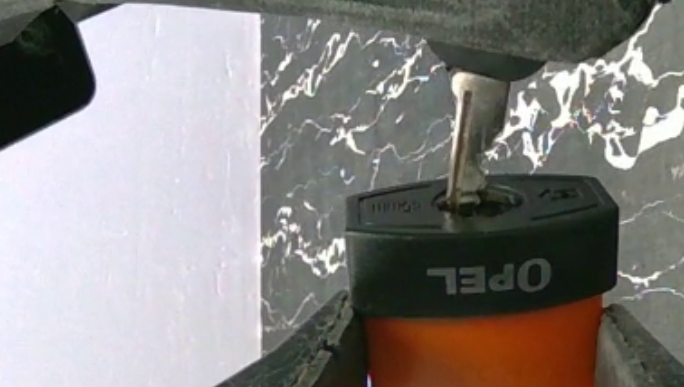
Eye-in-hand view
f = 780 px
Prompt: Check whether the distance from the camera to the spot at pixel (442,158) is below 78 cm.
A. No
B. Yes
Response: B. Yes

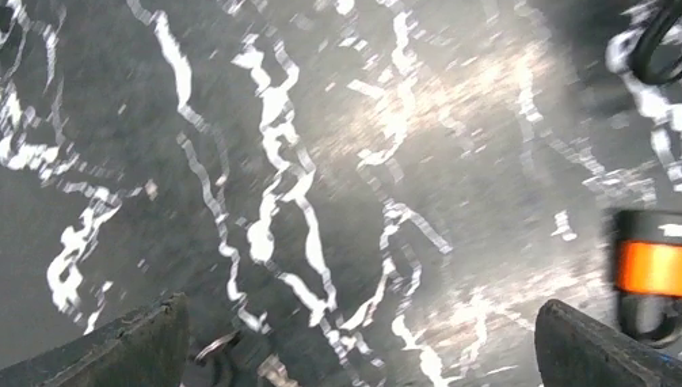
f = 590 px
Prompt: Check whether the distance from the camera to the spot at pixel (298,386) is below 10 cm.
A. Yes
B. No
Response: B. No

